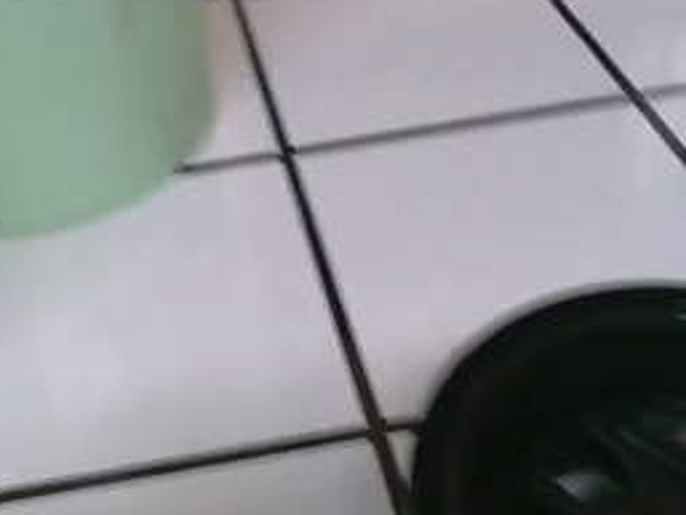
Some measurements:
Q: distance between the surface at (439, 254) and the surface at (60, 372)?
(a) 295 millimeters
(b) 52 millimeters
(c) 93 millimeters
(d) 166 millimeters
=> (c)
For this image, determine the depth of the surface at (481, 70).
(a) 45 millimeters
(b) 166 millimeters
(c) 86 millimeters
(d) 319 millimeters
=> (d)
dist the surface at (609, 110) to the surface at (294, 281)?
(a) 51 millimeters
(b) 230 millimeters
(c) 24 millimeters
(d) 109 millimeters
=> (d)
